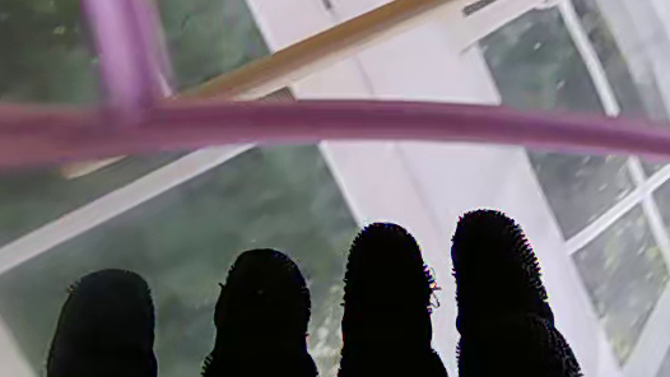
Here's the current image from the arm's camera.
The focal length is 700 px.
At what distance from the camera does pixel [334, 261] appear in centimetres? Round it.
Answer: 50 cm
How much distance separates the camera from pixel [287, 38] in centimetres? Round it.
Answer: 47 cm
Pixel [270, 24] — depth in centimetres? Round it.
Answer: 47 cm
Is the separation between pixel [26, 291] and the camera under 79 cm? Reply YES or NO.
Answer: YES
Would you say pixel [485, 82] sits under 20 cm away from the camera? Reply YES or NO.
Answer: NO
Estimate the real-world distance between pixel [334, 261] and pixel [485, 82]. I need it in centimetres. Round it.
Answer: 17 cm
